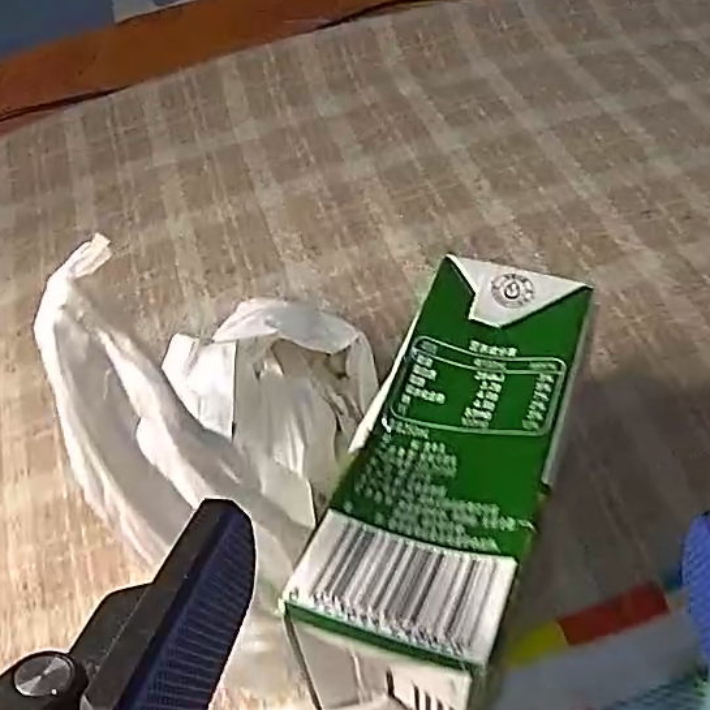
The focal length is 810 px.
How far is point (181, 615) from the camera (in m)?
0.089
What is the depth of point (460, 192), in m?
0.323
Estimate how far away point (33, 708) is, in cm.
6.7
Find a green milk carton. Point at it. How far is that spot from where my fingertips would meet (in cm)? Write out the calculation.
Where the fingertips would meet: pixel (459, 523), depth ≈ 13.1 cm
Green milk carton: pixel (446, 482), depth ≈ 16.5 cm
Ahead = object depth - fingertip depth = 16.5 - 13.1 = 3.4 cm
Right of the fingertips ≈ -0.3 cm
Down from the fingertips ≈ 0.0 cm
Distance = √(ahead² + right² + down²) = √(3.4² + (-0.3)² + 0.0²) = 3.4 cm
